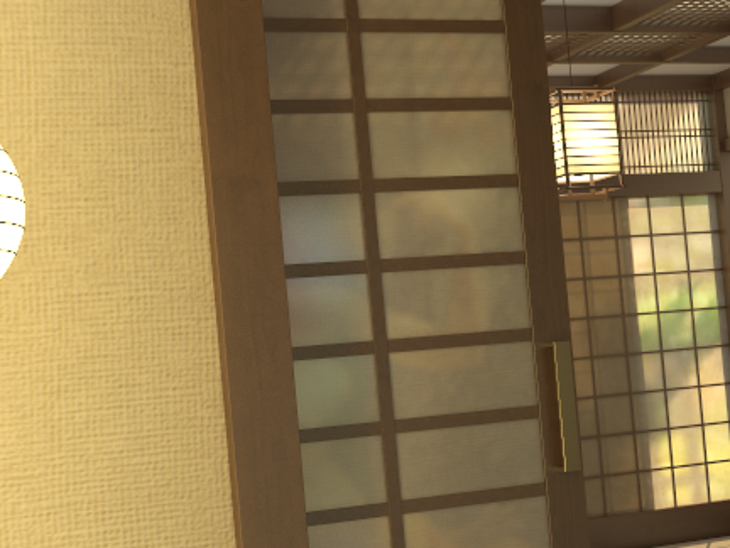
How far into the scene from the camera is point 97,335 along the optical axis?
9.90ft

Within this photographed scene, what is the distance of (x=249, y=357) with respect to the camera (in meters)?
3.06

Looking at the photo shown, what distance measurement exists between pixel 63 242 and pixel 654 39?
5831 mm

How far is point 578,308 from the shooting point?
9354mm

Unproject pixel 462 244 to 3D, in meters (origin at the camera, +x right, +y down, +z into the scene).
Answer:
(0.22, -0.07, 3.44)

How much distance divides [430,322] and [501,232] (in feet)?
0.91

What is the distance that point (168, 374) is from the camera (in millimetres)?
3056

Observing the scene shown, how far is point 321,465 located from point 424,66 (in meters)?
0.94

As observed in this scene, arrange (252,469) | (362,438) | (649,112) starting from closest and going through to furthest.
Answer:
1. (252,469)
2. (362,438)
3. (649,112)

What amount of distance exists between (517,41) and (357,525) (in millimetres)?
1181

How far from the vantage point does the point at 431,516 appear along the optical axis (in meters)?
3.35

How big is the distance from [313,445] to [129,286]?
550 millimetres

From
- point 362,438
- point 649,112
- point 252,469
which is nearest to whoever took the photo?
point 252,469

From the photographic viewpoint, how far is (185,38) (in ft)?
10.3

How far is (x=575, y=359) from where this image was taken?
9.31 m

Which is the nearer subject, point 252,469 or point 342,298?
point 252,469

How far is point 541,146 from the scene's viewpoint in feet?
11.5

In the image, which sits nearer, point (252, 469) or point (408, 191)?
point (252, 469)

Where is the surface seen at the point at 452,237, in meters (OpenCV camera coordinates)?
(0.20, -0.08, 3.43)

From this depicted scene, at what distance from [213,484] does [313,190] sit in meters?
0.69

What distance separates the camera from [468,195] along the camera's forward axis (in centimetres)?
345

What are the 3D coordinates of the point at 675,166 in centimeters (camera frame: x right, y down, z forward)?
(202, -70, 967)

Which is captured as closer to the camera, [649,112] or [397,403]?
[397,403]
